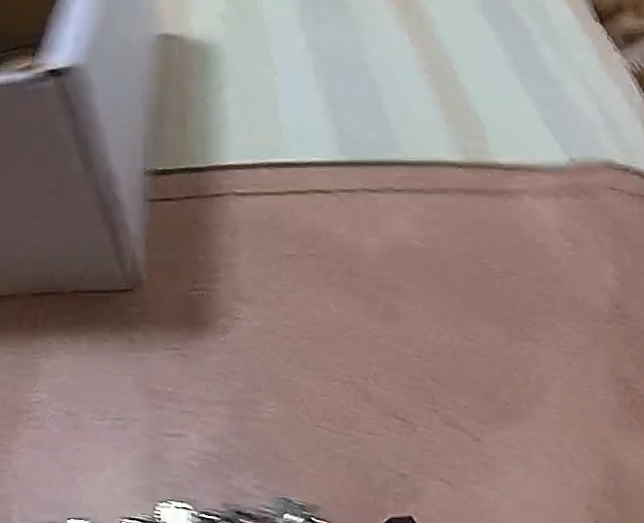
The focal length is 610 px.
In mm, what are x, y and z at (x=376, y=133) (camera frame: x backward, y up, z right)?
(-190, 41, 18)

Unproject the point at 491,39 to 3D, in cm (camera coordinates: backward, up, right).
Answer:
(-22.8, 9.0, 7.1)

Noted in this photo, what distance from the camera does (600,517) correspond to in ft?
0.419

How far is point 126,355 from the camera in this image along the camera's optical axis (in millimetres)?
139

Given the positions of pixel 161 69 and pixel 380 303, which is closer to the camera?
pixel 380 303

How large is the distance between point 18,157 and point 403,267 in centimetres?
9.9

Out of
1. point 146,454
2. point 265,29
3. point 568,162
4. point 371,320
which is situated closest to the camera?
point 146,454

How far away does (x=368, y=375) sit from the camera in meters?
0.143

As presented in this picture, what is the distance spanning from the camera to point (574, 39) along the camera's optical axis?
0.237 metres

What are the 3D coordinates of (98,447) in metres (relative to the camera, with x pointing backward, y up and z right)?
(-0.125, -0.042, -0.050)

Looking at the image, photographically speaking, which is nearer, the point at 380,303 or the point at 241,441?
the point at 241,441

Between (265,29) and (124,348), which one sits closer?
(124,348)

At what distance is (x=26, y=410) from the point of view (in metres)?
0.128

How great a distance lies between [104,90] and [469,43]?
15.7 cm

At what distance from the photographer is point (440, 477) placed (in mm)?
130

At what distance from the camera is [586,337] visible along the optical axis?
0.510 ft

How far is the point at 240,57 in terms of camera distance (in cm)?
20.7

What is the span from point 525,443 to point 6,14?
221 mm

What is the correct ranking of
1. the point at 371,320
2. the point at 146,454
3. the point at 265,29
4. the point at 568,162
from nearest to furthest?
1. the point at 146,454
2. the point at 371,320
3. the point at 568,162
4. the point at 265,29

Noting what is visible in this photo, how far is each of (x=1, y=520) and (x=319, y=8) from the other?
0.211m

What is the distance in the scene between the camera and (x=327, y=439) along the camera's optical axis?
132 millimetres

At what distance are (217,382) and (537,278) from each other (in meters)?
0.093

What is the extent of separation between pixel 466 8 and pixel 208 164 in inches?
5.56
